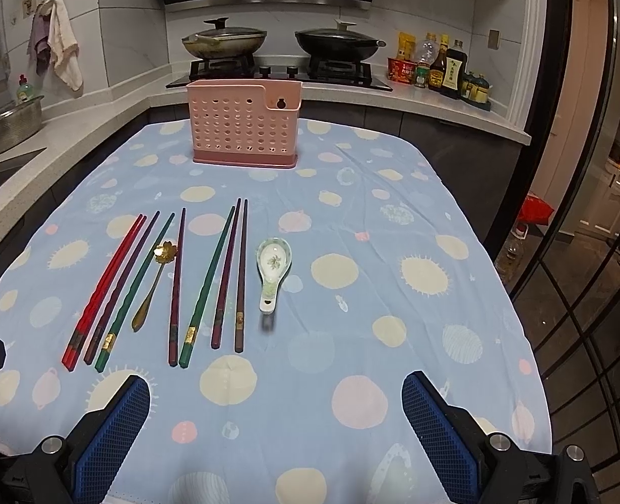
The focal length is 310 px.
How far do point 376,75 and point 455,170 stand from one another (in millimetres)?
588

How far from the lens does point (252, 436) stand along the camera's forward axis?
0.192m

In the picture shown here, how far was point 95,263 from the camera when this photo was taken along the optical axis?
31.1cm

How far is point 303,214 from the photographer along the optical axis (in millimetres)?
409

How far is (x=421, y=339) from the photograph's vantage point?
0.274 metres

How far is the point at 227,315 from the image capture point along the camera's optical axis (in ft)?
0.906

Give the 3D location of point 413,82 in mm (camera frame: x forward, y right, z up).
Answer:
(1177, 463, 750)

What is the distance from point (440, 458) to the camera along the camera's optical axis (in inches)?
2.97

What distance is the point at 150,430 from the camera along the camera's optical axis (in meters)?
0.181

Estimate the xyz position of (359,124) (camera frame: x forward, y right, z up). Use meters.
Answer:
(0.922, 0.160, 0.403)

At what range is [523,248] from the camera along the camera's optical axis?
1.320m

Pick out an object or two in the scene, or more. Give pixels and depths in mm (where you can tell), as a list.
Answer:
- blue tablecloth (376,235): 390 mm
- stove (275,76)

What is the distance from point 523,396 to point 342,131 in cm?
60.5

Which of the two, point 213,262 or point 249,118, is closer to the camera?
point 213,262

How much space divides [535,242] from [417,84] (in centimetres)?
128.2

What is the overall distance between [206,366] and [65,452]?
0.616ft

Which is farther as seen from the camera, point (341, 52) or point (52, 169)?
point (341, 52)

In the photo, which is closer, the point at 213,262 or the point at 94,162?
the point at 213,262
